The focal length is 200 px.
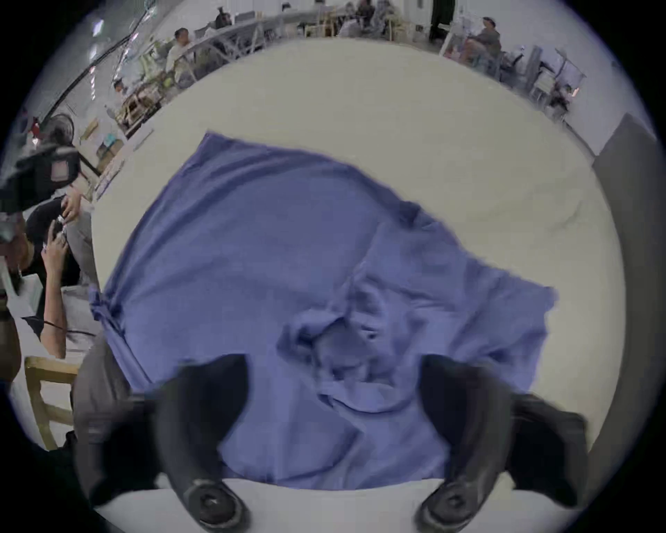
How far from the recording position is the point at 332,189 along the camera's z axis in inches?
8.34

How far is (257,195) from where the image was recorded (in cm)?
21.7

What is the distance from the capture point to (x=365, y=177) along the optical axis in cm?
21.1

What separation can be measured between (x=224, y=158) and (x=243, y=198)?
0.303 feet

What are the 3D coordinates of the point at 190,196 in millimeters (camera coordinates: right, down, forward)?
(-200, -99, 221)

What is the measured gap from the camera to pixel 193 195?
22.1cm

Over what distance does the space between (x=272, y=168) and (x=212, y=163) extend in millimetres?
113

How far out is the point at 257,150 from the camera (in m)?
0.233

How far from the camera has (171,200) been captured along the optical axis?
0.737ft

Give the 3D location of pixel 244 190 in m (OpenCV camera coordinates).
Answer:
(-0.111, -0.096, 0.220)

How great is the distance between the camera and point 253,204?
0.705ft

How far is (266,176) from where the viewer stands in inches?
8.77

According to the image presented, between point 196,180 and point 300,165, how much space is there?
16.4 centimetres

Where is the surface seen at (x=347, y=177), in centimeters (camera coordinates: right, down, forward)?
(1.7, -10.2, 21.2)

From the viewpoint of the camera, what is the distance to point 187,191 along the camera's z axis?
0.742ft
